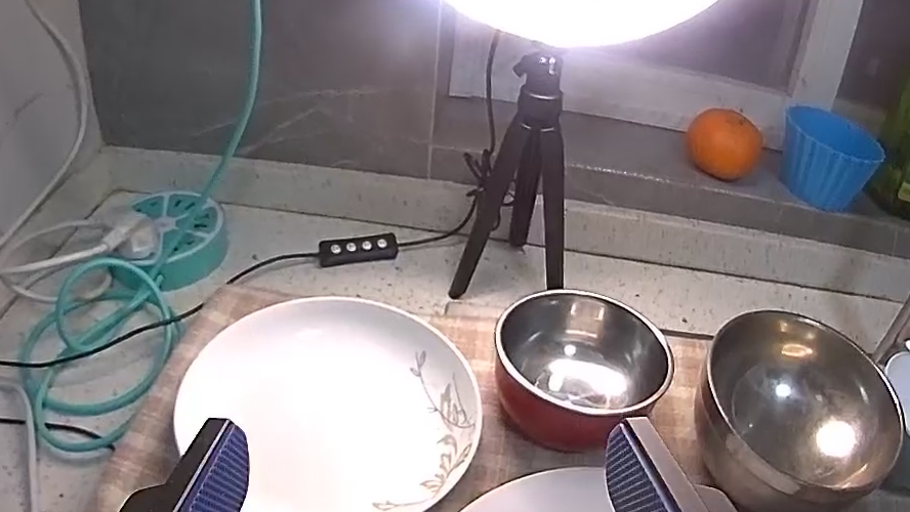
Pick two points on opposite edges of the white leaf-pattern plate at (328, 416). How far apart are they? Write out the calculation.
Actual span ≈ 17.9 cm
Edges: (174, 418), (480, 418)
Span in pixels = 480 − 174 = 306 px
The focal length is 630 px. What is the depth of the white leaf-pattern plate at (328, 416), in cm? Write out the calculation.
Depth = focal length × actual span / span in pixels = 630 × 17.9 / 306 = 36.9 cm
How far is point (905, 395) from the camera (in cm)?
35.9
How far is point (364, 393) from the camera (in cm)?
39.9
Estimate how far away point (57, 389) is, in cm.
41.3
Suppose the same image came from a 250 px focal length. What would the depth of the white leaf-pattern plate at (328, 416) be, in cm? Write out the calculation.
Depth = focal length × actual span / span in pixels = 250 × 17.9 / 306 = 14.6 cm
